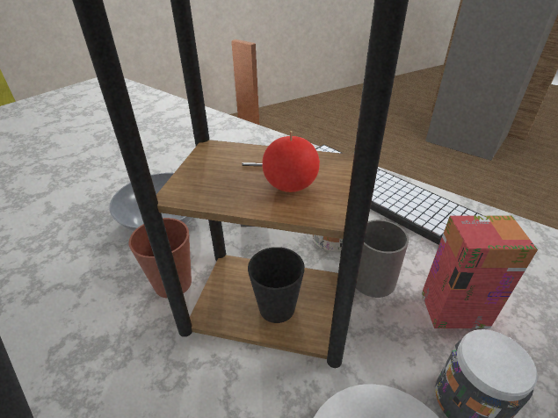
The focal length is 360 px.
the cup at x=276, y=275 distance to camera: 0.564 m
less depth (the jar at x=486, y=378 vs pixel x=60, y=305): the jar at x=486, y=378
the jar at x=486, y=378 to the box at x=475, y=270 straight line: 0.133 m
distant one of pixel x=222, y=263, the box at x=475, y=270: pixel x=222, y=263
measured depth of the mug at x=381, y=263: 0.543 m
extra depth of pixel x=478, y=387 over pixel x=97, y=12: 0.112 m
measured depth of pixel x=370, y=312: 0.570 m
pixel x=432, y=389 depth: 0.476 m
